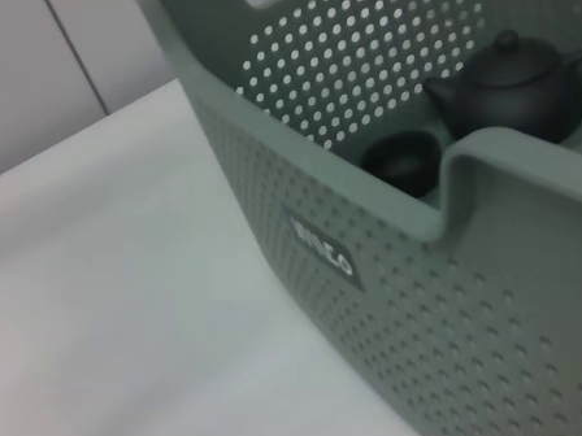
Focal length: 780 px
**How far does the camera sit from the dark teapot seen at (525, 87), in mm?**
Its depth is about 450 millimetres.

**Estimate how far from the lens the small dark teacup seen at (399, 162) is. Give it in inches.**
Somewhere near 19.1 inches.

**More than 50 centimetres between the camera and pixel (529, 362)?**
no

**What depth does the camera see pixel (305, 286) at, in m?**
That's 0.355 metres.

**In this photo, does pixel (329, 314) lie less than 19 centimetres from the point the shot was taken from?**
no

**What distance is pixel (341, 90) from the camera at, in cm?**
About 48.2 centimetres.

